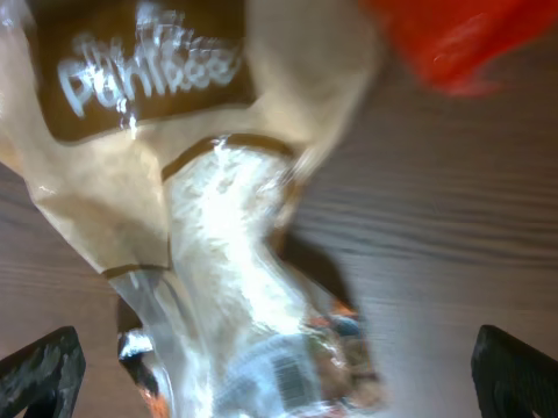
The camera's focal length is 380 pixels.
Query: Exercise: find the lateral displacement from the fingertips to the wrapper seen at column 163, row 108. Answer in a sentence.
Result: To line the gripper up with the wrapper seen at column 163, row 108, it needs to move 3.6 cm left.
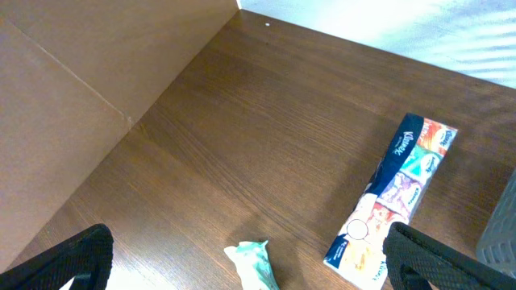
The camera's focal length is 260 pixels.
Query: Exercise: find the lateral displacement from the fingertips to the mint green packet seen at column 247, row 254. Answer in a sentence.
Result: To line the gripper up with the mint green packet seen at column 247, row 254, it needs to move 1.5 cm left.
